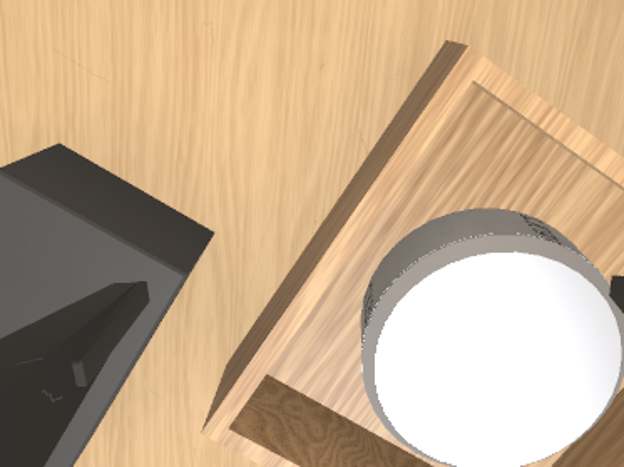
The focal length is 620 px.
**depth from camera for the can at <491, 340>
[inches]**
approx. 7.3 inches

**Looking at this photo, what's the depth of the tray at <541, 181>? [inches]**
approx. 8.0 inches

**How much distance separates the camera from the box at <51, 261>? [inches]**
approx. 7.3 inches

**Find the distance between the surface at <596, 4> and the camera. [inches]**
approx. 7.4 inches

